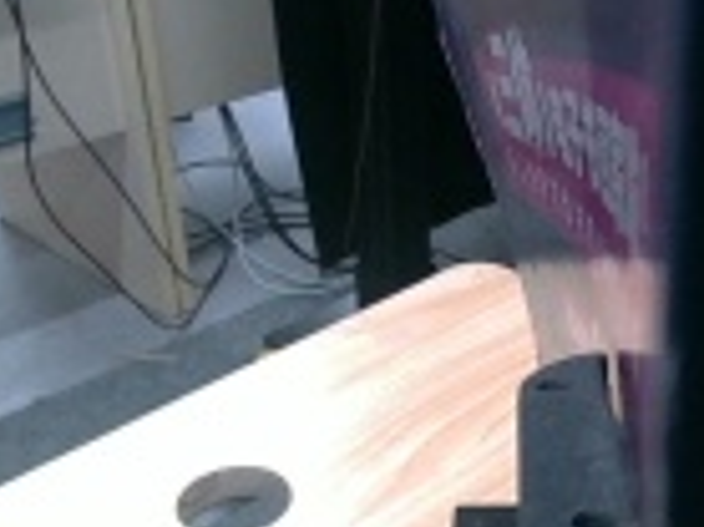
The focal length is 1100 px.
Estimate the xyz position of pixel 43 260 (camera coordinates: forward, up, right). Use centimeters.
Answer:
(205.6, -0.2, -53.4)

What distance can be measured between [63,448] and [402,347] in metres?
1.055

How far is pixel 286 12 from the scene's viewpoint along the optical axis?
4.888 ft

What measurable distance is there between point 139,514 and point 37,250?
1685 millimetres

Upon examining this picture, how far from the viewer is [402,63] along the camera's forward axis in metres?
1.550

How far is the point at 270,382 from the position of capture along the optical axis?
0.568 meters

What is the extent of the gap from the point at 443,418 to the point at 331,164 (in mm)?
1090

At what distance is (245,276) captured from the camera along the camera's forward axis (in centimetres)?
197.3

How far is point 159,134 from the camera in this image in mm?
1713

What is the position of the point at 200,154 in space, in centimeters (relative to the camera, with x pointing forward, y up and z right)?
(212.0, 19.4, -26.9)

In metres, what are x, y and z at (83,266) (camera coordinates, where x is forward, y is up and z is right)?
(2.014, -0.011, -0.456)

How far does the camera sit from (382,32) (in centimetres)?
150.3

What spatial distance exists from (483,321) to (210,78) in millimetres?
1209

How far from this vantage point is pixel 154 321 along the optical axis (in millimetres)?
1845

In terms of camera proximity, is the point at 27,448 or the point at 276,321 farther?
the point at 276,321

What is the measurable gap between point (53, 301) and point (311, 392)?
143.4cm

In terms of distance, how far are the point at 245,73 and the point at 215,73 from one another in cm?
5.4

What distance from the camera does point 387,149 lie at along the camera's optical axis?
1589mm

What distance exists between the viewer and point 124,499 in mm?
492

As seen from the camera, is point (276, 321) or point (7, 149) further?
point (276, 321)
